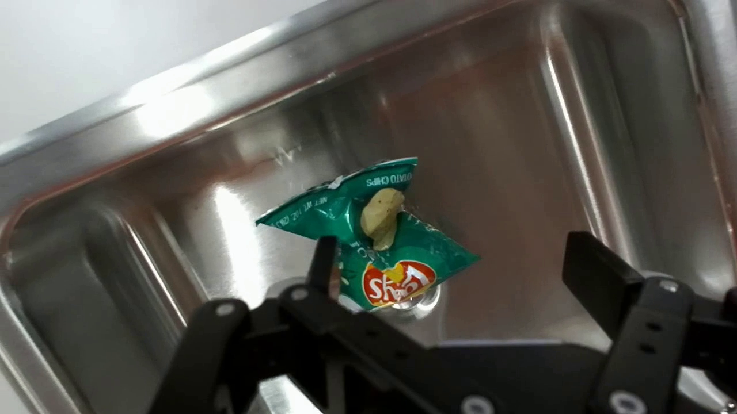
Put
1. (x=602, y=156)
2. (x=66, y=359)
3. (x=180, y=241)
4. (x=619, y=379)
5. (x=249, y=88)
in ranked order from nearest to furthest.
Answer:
(x=619, y=379) → (x=249, y=88) → (x=66, y=359) → (x=602, y=156) → (x=180, y=241)

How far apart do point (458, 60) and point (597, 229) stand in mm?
175

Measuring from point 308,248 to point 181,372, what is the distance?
10.67 inches

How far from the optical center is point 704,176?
0.823 feet

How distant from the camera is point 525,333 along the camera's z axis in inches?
14.44

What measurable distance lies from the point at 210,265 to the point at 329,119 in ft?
0.522

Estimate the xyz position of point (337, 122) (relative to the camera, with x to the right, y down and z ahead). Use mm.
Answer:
(-28, -63, 329)

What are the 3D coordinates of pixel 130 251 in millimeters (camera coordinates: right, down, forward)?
(-193, 39, 336)

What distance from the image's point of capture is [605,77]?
0.292 m

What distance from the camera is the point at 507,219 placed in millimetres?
344

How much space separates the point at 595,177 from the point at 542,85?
83 mm

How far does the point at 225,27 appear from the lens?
224 mm

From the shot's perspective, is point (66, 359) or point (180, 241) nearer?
point (66, 359)

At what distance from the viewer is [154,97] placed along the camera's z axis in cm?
22.7

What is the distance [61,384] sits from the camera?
0.885ft

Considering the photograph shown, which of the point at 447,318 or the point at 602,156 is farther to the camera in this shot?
the point at 447,318

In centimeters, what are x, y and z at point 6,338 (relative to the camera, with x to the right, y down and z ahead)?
(-22.4, 8.4, 25.8)

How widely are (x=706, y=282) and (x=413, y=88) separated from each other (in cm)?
24.0

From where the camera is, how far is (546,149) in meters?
0.328

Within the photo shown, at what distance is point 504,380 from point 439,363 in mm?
15

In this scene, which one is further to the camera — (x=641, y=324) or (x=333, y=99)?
(x=333, y=99)

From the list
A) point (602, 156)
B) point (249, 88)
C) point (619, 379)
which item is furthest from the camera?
point (602, 156)

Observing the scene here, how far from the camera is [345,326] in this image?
9.5cm
